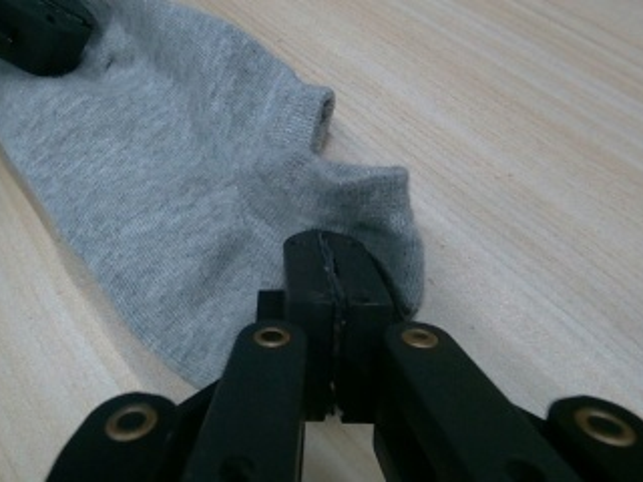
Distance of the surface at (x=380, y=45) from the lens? Approximately 6.1 inches.
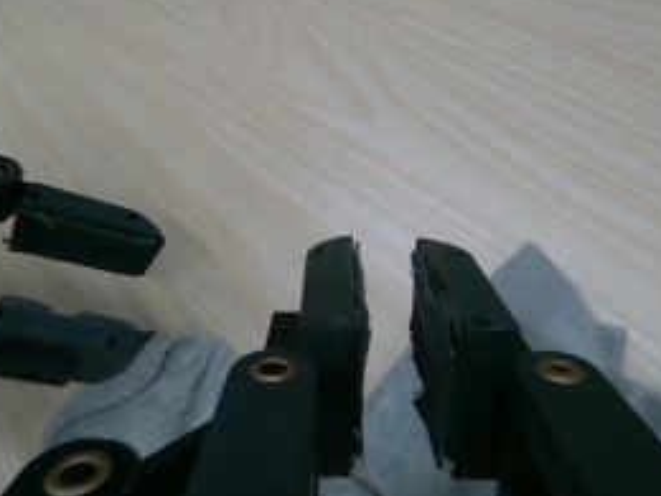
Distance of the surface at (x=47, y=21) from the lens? Approximately 11.9 inches.
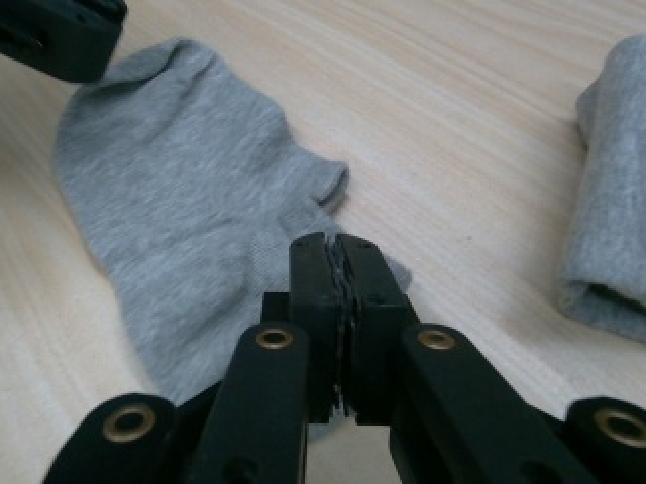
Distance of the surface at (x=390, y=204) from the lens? Approximately 5.8 inches.
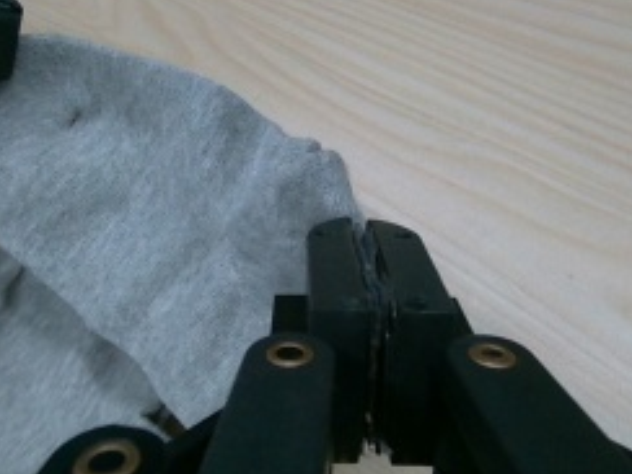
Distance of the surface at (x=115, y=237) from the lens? Approximately 6.5 inches.
